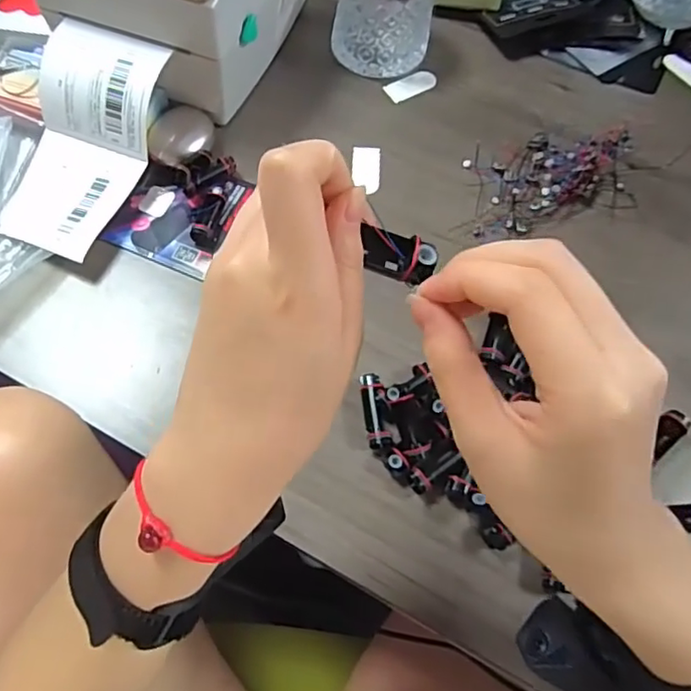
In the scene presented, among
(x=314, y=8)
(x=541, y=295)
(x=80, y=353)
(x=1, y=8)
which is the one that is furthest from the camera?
(x=314, y=8)

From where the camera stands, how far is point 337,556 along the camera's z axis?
0.388 metres

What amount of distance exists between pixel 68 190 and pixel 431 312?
0.367 meters

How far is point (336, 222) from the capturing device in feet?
0.661

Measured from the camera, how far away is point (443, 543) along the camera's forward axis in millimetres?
393

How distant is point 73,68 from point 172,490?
375 mm

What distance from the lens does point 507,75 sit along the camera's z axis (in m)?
0.565

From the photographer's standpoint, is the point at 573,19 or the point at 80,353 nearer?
the point at 80,353

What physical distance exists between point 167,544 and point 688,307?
42.7 cm

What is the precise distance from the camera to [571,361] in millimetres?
184

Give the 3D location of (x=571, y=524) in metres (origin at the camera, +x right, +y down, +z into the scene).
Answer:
(0.072, 0.058, 0.210)

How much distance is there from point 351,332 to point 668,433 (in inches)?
12.08

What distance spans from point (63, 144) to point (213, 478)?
1.280 feet

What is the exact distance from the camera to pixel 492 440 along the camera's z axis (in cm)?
21.3

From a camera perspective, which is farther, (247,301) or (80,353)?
(80,353)

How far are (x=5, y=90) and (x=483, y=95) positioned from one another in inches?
16.71

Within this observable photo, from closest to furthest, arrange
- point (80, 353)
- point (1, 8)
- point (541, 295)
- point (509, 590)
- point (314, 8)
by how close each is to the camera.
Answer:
point (541, 295) < point (509, 590) < point (80, 353) < point (1, 8) < point (314, 8)

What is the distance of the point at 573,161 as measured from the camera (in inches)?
20.05

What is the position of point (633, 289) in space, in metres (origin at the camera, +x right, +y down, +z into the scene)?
(0.217, -0.045, 0.488)

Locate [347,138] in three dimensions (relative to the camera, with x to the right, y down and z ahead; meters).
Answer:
(-0.001, -0.186, 0.522)

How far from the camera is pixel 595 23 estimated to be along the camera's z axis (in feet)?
1.925

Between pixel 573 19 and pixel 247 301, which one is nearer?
pixel 247 301

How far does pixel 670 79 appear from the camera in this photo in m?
0.581
